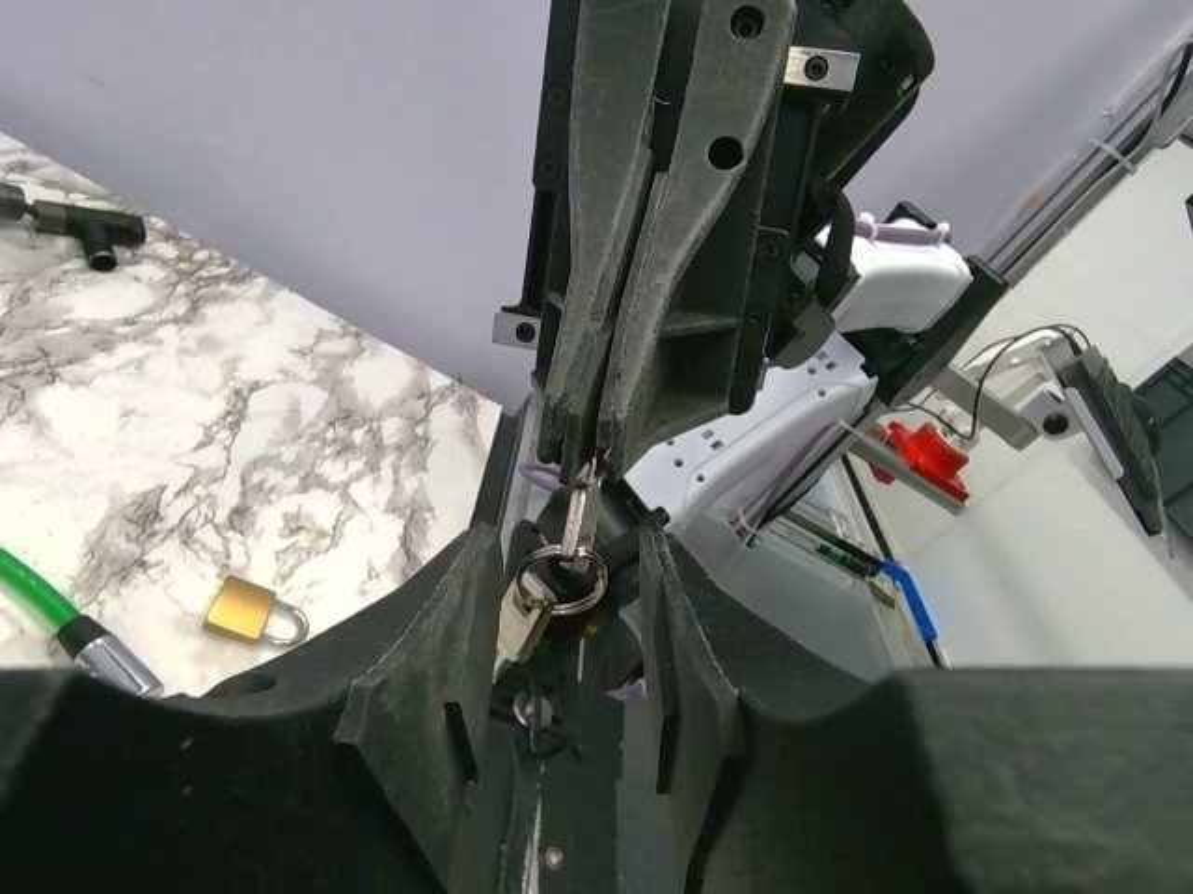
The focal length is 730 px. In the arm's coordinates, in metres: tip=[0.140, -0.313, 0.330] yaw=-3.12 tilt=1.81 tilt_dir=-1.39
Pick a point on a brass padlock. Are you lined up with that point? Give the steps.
Brass padlock: at (243, 609)
Where the gripper would land, going straight down: (569, 548)
Offset right in the image ~ -0.065 m
Offset up in the image ~ 0.197 m (measured in the arm's xy plane; from this camera angle, the point appears below the landing spot)
Image right, in the arm's axes = (cos(yaw), sin(yaw)) = (cos(-3.12), sin(-3.12)) = (-1.000, -0.022)
Image up, in the arm's axes = (-sin(yaw), cos(yaw)) = (0.022, -1.000)
Move = offset right * image right + offset up * image up = -0.065 * (-1.000, -0.022) + 0.197 * (0.022, -1.000) = (0.069, -0.196) m
New position = tip + move = (0.140, -0.313) + (0.069, -0.196) = (0.209, -0.509) m
Distance to move = sqrt(0.069**2 + (-0.196)**2) = 0.208 m
Lined up (within 0.02 m)? 0.208 >= 0.02, so no
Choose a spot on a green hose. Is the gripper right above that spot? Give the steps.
Green hose: at (19, 578)
Where the gripper would land, going straight down: (569, 548)
Offset right in the image ~ -0.170 m
Offset up in the image ~ 0.166 m (measured in the arm's xy plane; from this camera angle, the point appears below the landing spot)
Image right, in the arm's axes = (cos(yaw), sin(yaw)) = (cos(-3.12), sin(-3.12)) = (-1.000, -0.022)
Image up, in the arm's axes = (-sin(yaw), cos(yaw)) = (0.022, -1.000)
Move = offset right * image right + offset up * image up = -0.170 * (-1.000, -0.022) + 0.166 * (0.022, -1.000) = (0.174, -0.162) m
New position = tip + move = (0.140, -0.313) + (0.174, -0.162) = (0.314, -0.475) m
Distance to move = sqrt(0.174**2 + (-0.162)**2) = 0.238 m
Lined up (within 0.02 m)? 0.238 >= 0.02, so no
